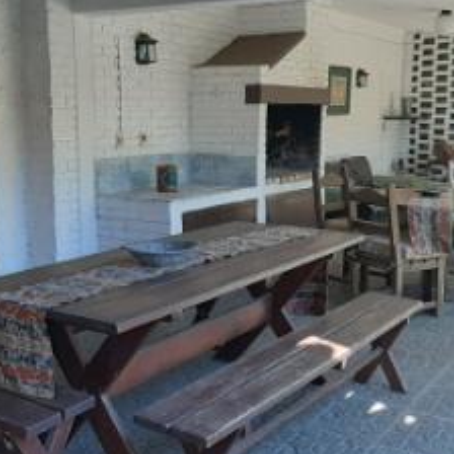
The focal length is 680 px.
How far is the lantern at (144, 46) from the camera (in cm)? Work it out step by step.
Endpoints: (145, 32), (145, 65)
Real span ≈ 25.2 cm
Span in pixels = 65 − 32 = 33 px
Distance = focal length × real span ÷ span in pixels = 680 × 25.2 ÷ 33 = 519.3 cm
